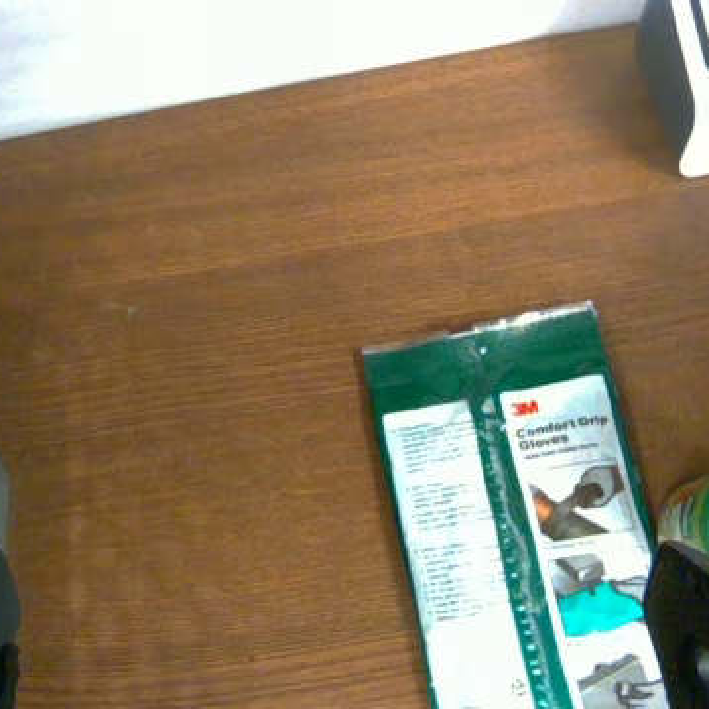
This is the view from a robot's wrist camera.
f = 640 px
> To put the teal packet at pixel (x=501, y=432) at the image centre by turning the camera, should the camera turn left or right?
right
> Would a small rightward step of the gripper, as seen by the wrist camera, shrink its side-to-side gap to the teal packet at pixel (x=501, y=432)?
yes
